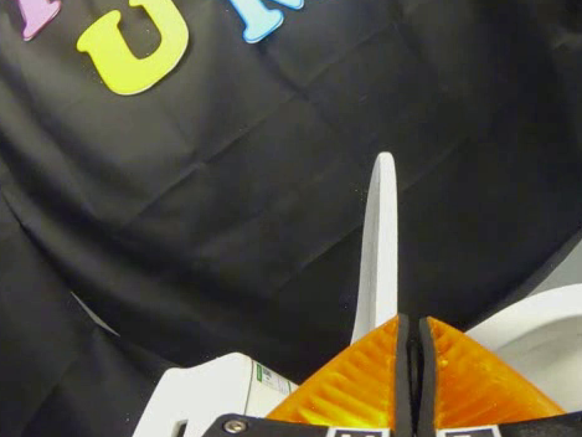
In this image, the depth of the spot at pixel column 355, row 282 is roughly 42.7 inches.
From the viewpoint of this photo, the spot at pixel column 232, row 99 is 39.5 inches away.
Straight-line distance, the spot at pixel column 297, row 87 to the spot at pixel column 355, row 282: 23.9 inches.
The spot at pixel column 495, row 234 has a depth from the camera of 41.7 inches.
